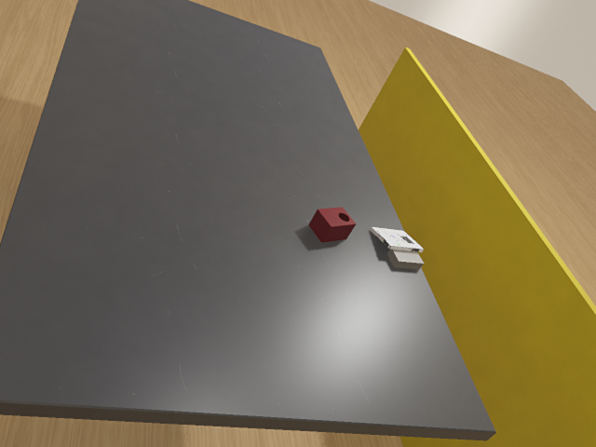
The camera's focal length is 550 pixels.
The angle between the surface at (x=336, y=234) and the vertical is 0 degrees.
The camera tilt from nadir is 55 degrees.
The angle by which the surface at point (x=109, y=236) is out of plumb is 90 degrees.
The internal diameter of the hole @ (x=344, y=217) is 1.0 inches.
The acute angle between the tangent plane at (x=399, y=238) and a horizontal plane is 15 degrees.
